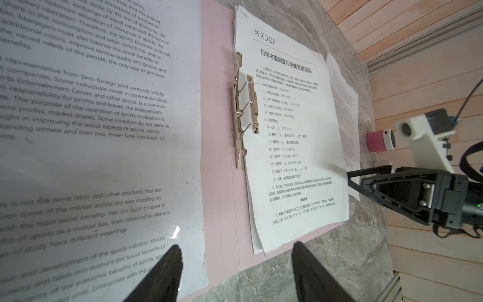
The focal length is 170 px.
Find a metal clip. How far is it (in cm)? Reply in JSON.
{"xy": [239, 131], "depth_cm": 20.3}
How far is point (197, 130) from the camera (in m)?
0.175
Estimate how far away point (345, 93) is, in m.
0.473
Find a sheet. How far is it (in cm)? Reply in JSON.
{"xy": [295, 167], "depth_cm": 27.0}
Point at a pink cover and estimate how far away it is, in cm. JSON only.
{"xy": [230, 256], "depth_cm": 18.2}
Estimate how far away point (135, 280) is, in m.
0.129
